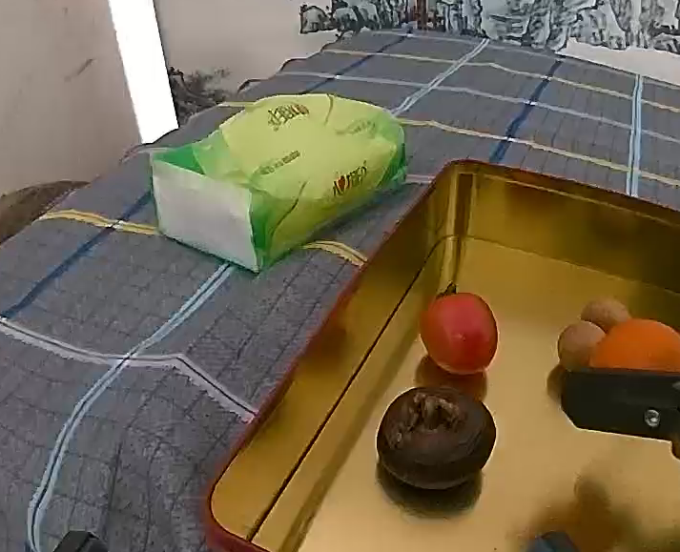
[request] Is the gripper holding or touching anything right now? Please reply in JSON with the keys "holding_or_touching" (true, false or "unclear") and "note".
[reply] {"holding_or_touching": "unclear", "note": "A dark gripper-like part overlaps the orange round item in view, but actual contact can't be confirmed."}
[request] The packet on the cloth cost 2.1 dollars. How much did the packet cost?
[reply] 2.1 dollars
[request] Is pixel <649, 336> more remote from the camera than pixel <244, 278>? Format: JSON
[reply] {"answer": false}
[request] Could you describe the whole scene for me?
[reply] A shiny open tin sits on a grey checked cloth, holding a red fruit-like item, a dark brown roundish item, an orange round item and two small tan round ones. A soft green and white packet lies on the cloth beside it. Dark parts of what looks like a gripper show at the edges, and a black-and-white picture or pattern is visible in the background.
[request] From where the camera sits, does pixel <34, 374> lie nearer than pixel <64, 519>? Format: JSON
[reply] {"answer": false}
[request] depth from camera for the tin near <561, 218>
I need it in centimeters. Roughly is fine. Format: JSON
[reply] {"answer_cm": 30}
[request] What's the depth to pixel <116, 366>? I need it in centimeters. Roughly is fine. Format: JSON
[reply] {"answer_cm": 25}
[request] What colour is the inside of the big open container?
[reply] The inside of the container is a shiny gold colour.
